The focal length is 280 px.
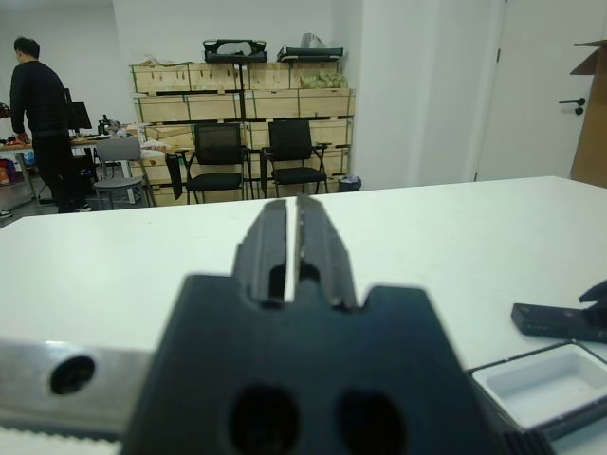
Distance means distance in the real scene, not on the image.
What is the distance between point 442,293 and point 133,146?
3.08 m

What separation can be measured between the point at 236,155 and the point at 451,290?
2701mm

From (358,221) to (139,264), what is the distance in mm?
373

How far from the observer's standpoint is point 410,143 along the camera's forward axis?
2.93 metres

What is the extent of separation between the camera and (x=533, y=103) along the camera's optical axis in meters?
2.16

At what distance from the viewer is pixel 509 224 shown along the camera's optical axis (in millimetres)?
494

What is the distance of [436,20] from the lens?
249.0 centimetres

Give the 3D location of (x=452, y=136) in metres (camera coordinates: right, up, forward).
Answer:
(1.652, 0.942, 2.821)

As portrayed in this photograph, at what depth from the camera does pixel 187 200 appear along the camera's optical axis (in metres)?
2.82

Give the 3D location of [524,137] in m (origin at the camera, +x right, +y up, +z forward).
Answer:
(1.943, 0.756, 2.285)

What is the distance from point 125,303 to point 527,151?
117.81 inches

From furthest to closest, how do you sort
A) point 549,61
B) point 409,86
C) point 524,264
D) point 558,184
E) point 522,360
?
point 409,86 > point 549,61 > point 558,184 > point 524,264 > point 522,360

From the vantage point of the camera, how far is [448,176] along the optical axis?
297.6cm

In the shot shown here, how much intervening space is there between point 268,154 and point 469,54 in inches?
81.01

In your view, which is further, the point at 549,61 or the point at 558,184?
the point at 549,61

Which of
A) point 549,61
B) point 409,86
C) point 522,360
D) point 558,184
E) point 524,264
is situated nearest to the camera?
point 522,360

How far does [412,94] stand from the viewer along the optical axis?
2758 mm

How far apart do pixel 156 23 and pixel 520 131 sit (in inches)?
147.36

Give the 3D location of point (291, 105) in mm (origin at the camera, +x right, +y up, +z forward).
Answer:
(24, 1379, 3120)

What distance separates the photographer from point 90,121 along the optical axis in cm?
364.3

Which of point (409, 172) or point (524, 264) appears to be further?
point (409, 172)

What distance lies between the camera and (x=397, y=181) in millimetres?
3095

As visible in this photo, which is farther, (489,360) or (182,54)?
(182,54)
